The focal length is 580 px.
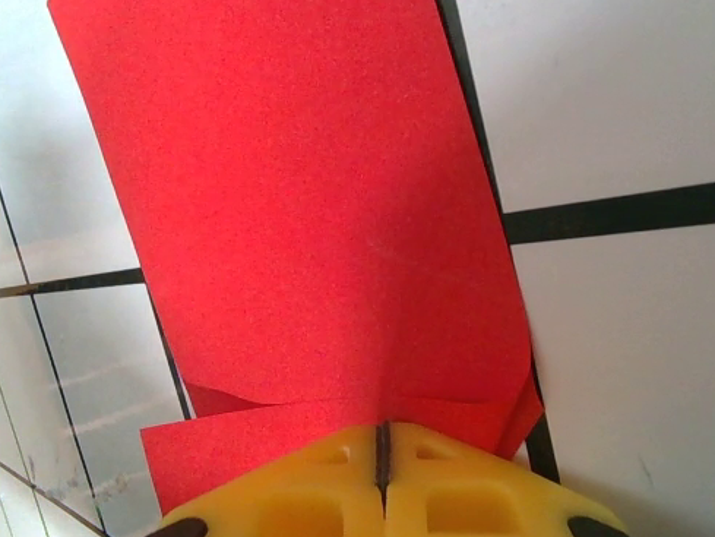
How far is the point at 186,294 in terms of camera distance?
13.0cm

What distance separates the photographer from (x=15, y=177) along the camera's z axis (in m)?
0.194

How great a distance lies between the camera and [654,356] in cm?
6.2

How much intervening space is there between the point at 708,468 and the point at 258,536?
5.0 cm

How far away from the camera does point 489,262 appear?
7.3 centimetres

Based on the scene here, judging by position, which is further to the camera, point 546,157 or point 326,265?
point 326,265

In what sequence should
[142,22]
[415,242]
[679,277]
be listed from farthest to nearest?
[142,22] → [415,242] → [679,277]

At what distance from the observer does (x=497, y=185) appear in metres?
0.069

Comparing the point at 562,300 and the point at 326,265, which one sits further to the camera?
the point at 326,265

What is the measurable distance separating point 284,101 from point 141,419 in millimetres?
118

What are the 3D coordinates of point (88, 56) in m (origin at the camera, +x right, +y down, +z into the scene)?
(-0.062, -0.049, 0.132)

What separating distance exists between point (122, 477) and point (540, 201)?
18.2 centimetres

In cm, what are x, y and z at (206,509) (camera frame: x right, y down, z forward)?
(-1.7, 2.8, 6.8)

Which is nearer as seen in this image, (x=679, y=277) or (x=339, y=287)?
(x=679, y=277)

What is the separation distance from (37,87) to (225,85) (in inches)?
3.59

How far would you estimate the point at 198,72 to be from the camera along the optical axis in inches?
4.13

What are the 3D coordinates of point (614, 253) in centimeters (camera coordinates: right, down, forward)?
(2.8, -0.2, 6.2)

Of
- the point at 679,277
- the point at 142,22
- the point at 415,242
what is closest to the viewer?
the point at 679,277

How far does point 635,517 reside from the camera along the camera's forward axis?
0.226 feet

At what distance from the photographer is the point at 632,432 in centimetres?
6.6

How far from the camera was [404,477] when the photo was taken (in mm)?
73

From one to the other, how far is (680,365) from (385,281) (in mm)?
41

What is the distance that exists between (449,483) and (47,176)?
154 millimetres
